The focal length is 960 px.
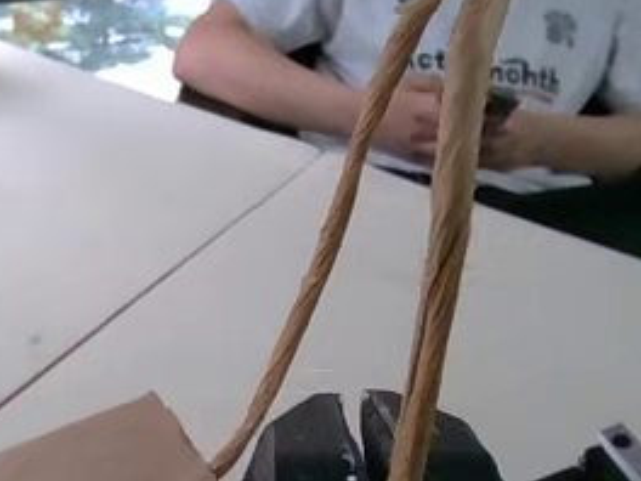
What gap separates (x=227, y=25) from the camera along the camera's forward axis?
114.2 cm

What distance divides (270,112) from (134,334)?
0.685 meters

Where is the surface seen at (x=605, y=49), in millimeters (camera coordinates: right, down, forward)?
(339, -224, 1211)

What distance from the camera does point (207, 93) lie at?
112.3cm

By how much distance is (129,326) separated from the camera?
0.450m

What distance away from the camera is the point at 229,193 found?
632 mm

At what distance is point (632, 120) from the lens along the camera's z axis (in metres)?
1.174

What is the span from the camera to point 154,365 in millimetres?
426

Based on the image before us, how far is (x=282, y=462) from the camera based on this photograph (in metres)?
0.074

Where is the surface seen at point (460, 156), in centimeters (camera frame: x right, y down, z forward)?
(1.0, -0.6, 7.1)

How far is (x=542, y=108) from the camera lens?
1155 millimetres

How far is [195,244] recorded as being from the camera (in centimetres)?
54.9

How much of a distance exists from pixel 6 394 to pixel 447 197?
1.119ft

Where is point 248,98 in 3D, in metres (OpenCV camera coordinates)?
(-0.081, -0.157, 1.104)
